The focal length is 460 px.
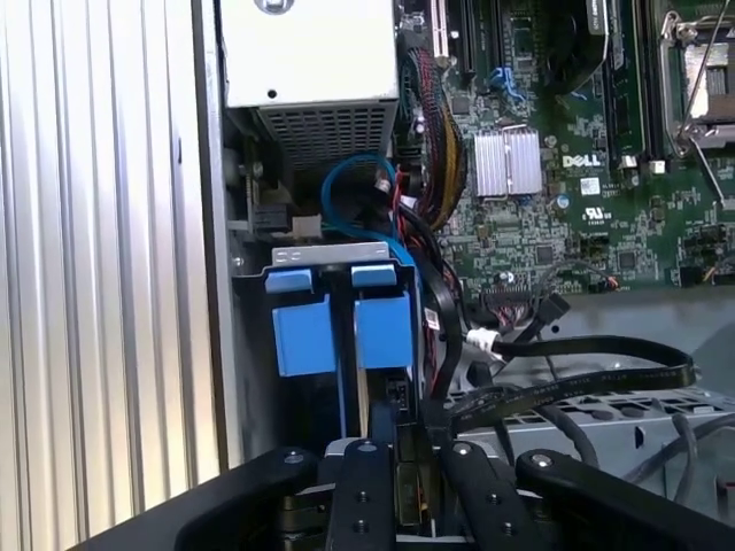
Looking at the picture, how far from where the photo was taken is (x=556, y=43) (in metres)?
0.272

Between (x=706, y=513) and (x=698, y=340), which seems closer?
(x=706, y=513)

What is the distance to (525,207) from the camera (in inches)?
12.17

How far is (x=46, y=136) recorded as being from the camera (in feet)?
1.057

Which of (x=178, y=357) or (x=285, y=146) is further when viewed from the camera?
(x=178, y=357)

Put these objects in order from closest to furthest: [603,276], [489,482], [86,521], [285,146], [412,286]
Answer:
[489,482] → [412,286] → [285,146] → [603,276] → [86,521]

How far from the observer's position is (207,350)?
32.4 cm

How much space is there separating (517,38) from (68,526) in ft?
1.519

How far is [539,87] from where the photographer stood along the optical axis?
309 millimetres

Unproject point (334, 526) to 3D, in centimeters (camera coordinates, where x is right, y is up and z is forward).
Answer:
(-0.6, -4.5, 8.2)

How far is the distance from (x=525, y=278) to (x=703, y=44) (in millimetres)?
205

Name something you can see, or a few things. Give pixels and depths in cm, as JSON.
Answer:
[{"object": "green motherboard", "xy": [643, 230], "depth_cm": 31.3}, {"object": "short white printed word", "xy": [588, 161], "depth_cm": 31.0}]

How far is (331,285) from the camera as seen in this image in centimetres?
17.9

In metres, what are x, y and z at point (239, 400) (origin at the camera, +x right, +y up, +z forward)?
(-0.046, -0.043, 0.162)

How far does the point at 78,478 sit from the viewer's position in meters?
0.318

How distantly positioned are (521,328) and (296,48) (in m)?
0.224

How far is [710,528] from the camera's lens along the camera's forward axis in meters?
0.083

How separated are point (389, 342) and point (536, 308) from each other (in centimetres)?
16.1
